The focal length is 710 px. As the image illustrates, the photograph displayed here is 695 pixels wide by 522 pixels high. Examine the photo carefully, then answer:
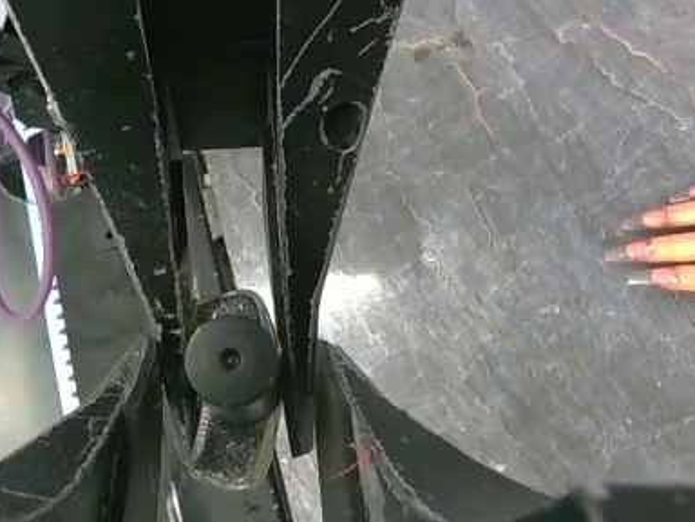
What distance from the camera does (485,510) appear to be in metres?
0.070

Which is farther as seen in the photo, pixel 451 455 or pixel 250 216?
pixel 250 216

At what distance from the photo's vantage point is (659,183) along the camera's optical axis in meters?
0.433

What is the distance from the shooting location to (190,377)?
131 mm

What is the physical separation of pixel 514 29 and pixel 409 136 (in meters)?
0.095

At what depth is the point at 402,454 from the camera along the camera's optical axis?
9.0cm

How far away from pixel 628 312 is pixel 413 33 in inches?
8.65

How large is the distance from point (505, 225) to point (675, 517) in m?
0.412

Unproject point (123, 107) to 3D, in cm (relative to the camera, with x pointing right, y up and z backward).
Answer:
(-3.8, 2.6, -11.6)

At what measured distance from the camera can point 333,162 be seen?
0.130 m

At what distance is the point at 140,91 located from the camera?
0.114m

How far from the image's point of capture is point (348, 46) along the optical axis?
116 millimetres

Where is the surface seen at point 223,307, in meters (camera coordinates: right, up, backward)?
(-0.026, -0.010, -0.146)

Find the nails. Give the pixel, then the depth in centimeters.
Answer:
[643,256], 41.2 centimeters

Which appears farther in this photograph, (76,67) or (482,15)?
(482,15)

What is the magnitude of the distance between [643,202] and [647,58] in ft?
0.295

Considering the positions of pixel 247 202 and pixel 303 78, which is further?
pixel 247 202

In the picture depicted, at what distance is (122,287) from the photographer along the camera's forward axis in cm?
46.7
